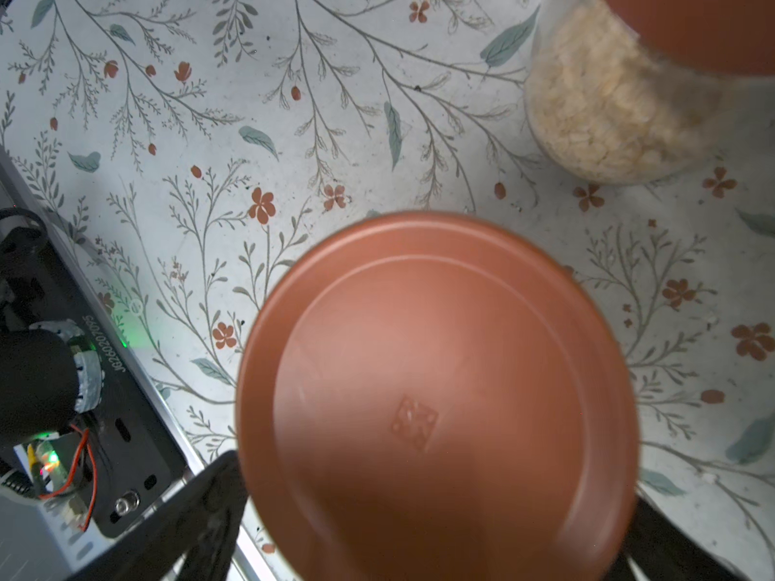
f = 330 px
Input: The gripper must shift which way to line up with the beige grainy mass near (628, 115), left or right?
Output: right
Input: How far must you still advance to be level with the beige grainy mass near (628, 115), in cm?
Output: approx. 6.2 cm
